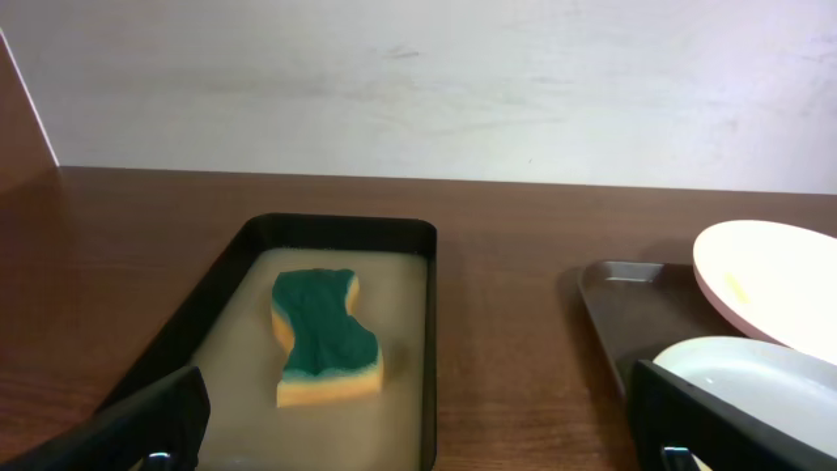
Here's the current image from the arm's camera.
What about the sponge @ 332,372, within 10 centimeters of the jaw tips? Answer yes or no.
no
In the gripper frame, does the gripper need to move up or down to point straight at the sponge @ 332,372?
down
